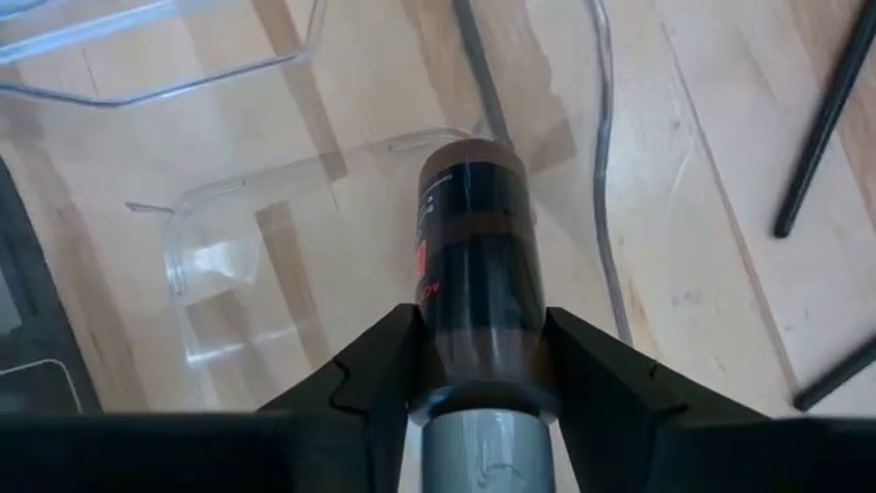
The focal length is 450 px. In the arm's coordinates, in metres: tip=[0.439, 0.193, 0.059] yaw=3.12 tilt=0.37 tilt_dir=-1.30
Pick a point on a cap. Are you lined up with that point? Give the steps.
Cap: pixel (489, 452)
Spot straight below the gripper: (481, 324)
Offset right in the picture ≈ 0.001 m
Offset up in the picture ≈ -0.016 m
Picture right, in the arm's axes = (cos(yaw), sin(yaw)) = (cos(3.12), sin(3.12)) = (-1.000, 0.022)
Picture up, in the arm's axes = (-sin(yaw), cos(yaw)) = (-0.022, -1.000)
Move = offset right · picture right + offset up · picture up = 0.001 · (-1.000, 0.022) + (-0.016) · (-0.022, -1.000) = (-0.001, 0.016) m
Goal = tip + move = (0.439, 0.193) + (-0.001, 0.016) = (0.438, 0.209) m
Length of the move = √((-0.001)² + 0.016²) = 0.016 m
Lined up (within 0.02 m)? 0.016 < 0.02, so yes
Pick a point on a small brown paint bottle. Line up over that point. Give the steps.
Small brown paint bottle: pixel (471, 260)
Spot straight below the gripper: (481, 324)
Offset right in the picture ≈ -0.002 m
Offset up in the picture ≈ 0.016 m
Picture right, in the arm's axes = (cos(yaw), sin(yaw)) = (cos(3.12), sin(3.12)) = (-1.000, 0.022)
Picture up, in the arm's axes = (-sin(yaw), cos(yaw)) = (-0.022, -1.000)
Move = offset right · picture right + offset up · picture up = -0.002 · (-1.000, 0.022) + 0.016 · (-0.022, -1.000) = (0.002, -0.016) m
Goal = tip + move = (0.439, 0.193) + (0.002, -0.016) = (0.441, 0.177) m
Length of the move = √(0.002² + (-0.016)²) = 0.016 m
Lined up before moving (within 0.02 m)? 0.016 < 0.02, so yes
